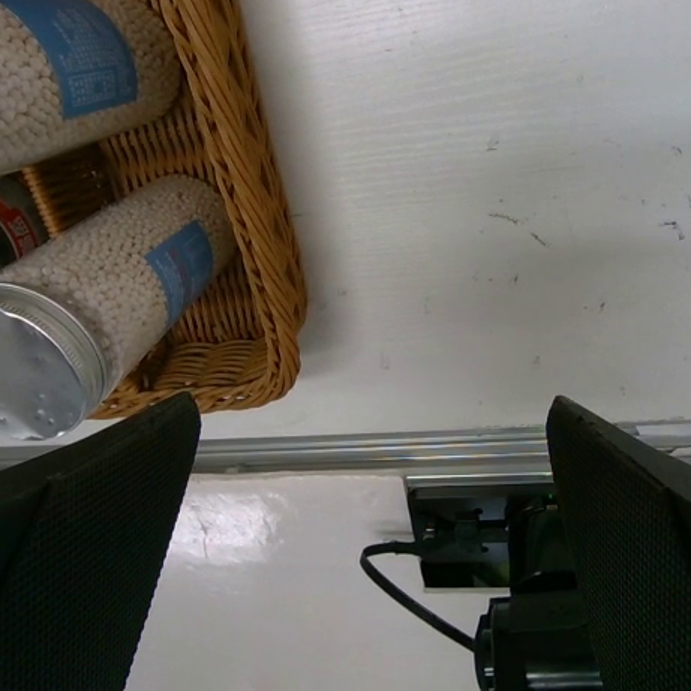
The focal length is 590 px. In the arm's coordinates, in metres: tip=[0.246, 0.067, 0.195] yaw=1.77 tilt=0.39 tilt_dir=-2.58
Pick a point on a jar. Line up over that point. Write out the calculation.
Jar: at (30, 75)
Spot straight below the gripper: (436, 196)
Gap right in the picture: about -0.127 m
Gap up in the picture: about 0.067 m
Picture right, in the arm's axes = (cos(yaw), sin(yaw)) = (cos(1.77), sin(1.77)) = (-0.198, 0.980)
Picture up, in the arm's axes = (-sin(yaw), cos(yaw)) = (-0.980, -0.198)
Move = gap right * picture right + gap up * picture up = -0.127 * (-0.198, 0.980) + 0.067 * (-0.980, -0.198) = (-0.041, -0.138) m
Goal = tip + move = (0.246, 0.067) + (-0.041, -0.138) = (0.205, -0.071) m
Length of the move = sqrt((-0.041)^2 + (-0.138)^2) = 0.144 m
Lined up to begin with (within 0.02 m)? 0.144 >= 0.02, so no
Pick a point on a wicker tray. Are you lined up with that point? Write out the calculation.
Wicker tray: at (231, 352)
Spot straight below the gripper: (436, 196)
Gap right in the picture: about -0.116 m
Gap up in the picture: about -0.094 m
Picture right, in the arm's axes = (cos(yaw), sin(yaw)) = (cos(1.77), sin(1.77)) = (-0.198, 0.980)
Picture up, in the arm's axes = (-sin(yaw), cos(yaw)) = (-0.980, -0.198)
Move = gap right * picture right + gap up * picture up = -0.116 * (-0.198, 0.980) + (-0.094) * (-0.980, -0.198) = (0.115, -0.095) m
Goal = tip + move = (0.246, 0.067) + (0.115, -0.095) = (0.361, -0.028) m
Length of the move = sqrt(0.115^2 + (-0.095)^2) = 0.149 m
Lined up (within 0.02 m)? 0.149 >= 0.02, so no
